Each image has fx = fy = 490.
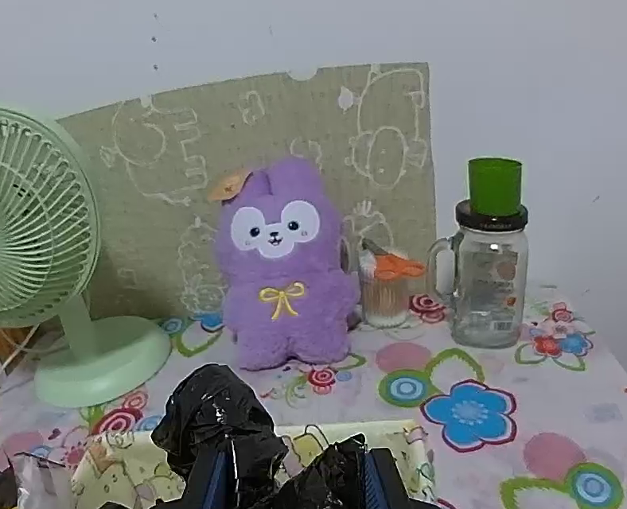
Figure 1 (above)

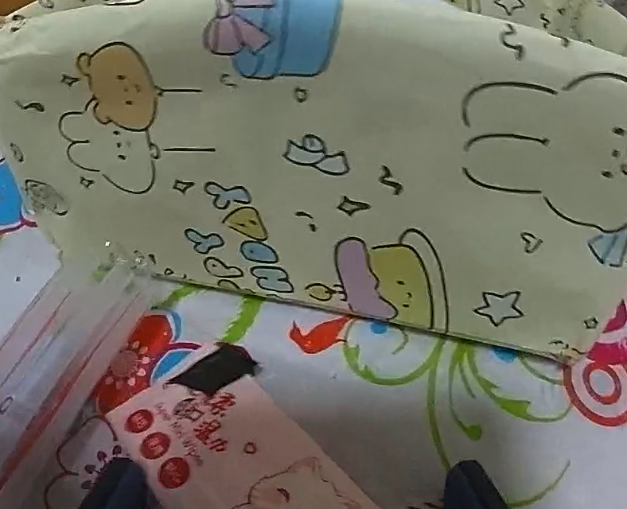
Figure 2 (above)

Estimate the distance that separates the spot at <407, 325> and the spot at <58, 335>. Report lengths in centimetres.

10.4 cm or so.

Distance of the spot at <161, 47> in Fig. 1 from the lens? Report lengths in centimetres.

Roughly 50.9 cm.

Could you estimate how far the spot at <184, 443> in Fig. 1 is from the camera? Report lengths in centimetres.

Estimated at 13.0 cm.

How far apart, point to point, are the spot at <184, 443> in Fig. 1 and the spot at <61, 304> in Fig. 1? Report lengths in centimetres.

My estimate is 34.6 cm.

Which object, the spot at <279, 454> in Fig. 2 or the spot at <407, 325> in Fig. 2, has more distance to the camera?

My answer is the spot at <407, 325> in Fig. 2.

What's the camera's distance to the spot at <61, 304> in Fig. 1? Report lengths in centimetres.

The camera is 41.5 cm from the spot at <61, 304> in Fig. 1.

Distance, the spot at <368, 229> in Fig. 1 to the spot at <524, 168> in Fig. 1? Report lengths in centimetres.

Looks like 20.9 cm.

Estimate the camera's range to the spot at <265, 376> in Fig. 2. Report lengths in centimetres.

It's about 13.9 cm away.

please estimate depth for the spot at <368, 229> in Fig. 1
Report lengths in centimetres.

It's about 58.8 cm away.

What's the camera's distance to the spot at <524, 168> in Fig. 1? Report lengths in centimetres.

Depth: 55.7 cm.

